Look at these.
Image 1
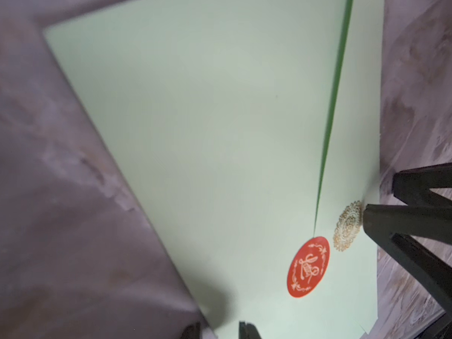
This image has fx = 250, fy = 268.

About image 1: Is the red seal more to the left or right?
right
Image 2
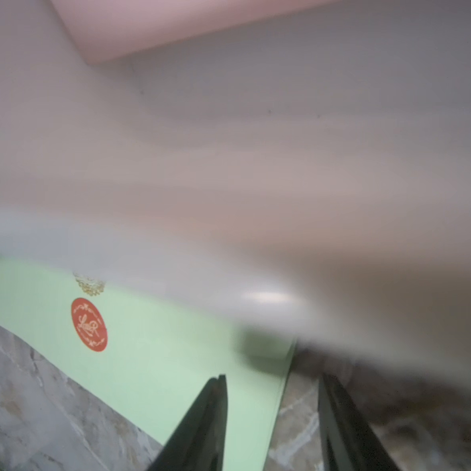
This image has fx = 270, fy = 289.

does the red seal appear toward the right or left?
left
